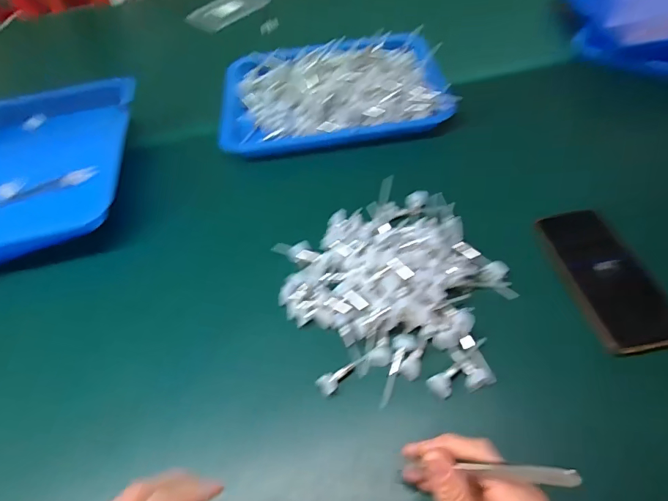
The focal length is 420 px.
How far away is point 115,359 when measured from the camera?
556 mm

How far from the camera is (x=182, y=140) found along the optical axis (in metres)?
0.679

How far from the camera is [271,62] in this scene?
0.710 metres

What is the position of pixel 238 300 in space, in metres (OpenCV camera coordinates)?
(-0.162, 0.085, 0.713)

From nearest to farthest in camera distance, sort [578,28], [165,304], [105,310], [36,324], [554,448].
[554,448] < [36,324] < [105,310] < [165,304] < [578,28]

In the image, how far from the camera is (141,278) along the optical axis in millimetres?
616

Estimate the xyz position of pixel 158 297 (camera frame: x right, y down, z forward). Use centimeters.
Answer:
(-26.3, 7.0, 63.0)

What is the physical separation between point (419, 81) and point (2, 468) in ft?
2.215

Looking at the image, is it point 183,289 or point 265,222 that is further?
point 265,222

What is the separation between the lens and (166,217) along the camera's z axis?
0.660 metres

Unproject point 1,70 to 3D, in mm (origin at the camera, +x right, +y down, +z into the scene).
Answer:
(-826, -446, 1046)

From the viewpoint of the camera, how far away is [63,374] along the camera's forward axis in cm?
50.4

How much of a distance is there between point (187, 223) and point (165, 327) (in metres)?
0.169

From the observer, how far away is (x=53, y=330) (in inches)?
20.08

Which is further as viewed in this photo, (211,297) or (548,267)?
(211,297)

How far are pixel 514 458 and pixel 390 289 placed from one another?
0.190 m

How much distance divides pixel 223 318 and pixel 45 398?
26.4cm

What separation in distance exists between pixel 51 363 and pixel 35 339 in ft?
0.111

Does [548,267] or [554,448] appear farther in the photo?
[548,267]

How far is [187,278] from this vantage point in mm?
668

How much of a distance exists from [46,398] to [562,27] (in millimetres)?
928

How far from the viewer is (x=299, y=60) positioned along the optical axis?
67.9cm

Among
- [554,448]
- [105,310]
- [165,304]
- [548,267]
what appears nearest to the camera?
[554,448]
